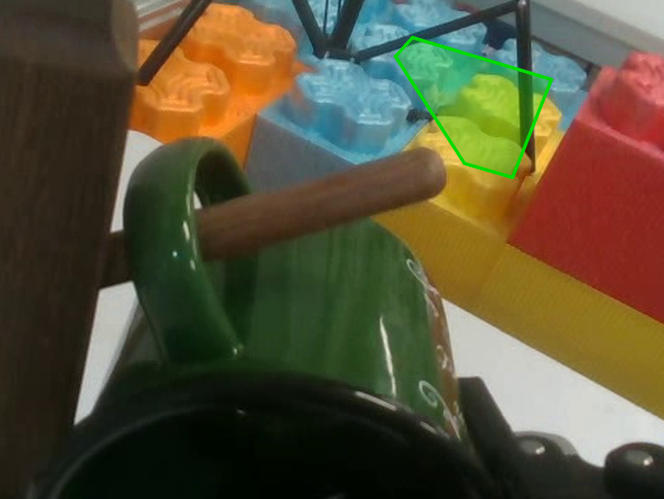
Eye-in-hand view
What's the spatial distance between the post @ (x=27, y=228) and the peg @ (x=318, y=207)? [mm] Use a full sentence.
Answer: The segment joining the post @ (x=27, y=228) and the peg @ (x=318, y=207) has a length of 45 millimetres.
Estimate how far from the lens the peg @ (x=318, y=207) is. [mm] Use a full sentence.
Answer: Looking through the camera, the peg @ (x=318, y=207) is about 135 millimetres away.
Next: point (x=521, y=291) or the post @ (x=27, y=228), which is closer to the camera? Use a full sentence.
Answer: Measured from the camera, the closer of point (x=521, y=291) and the post @ (x=27, y=228) is the post @ (x=27, y=228).
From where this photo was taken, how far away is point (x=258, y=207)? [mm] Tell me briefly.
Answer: Point (x=258, y=207) has a depth from the camera of 138 millimetres.
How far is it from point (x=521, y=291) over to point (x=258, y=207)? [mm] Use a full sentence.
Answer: A string stretched from point (x=521, y=291) to point (x=258, y=207) would measure 795 millimetres.
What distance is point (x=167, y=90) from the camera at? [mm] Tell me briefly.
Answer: In camera coordinates, point (x=167, y=90) has a depth of 837 millimetres.
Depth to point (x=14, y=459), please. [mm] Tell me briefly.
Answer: The camera is separated from point (x=14, y=459) by 161 millimetres.
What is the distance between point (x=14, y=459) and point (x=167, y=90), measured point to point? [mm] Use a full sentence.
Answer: Taking depth into account, point (x=14, y=459) and point (x=167, y=90) are 712 millimetres apart.
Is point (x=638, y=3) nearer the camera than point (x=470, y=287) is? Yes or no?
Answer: No
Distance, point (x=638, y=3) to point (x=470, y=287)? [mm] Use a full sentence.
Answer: Measured point to point, point (x=638, y=3) and point (x=470, y=287) are 698 millimetres apart.
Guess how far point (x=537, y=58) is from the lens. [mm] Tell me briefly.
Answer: The camera depth at point (x=537, y=58) is 1203 millimetres.
